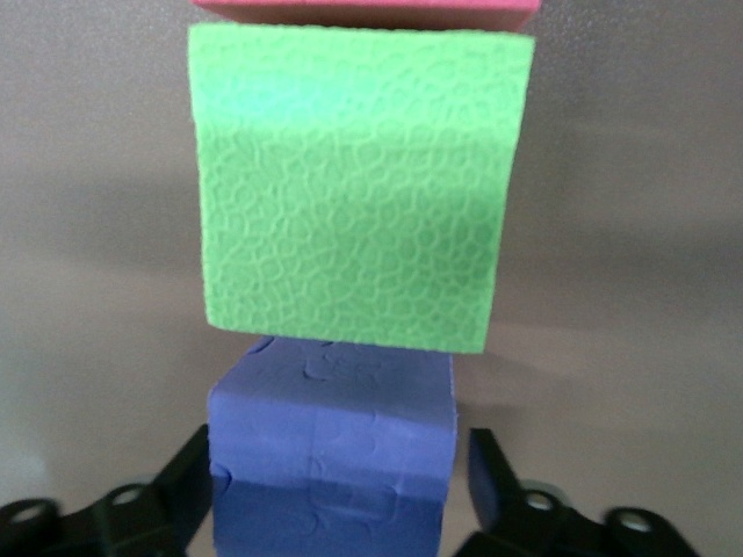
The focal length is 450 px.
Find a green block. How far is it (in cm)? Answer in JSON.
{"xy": [356, 147], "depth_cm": 8.0}
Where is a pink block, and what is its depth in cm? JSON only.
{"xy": [377, 17], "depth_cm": 7.8}
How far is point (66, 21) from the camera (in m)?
0.133
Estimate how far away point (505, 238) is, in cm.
13.8
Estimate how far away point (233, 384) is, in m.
0.109
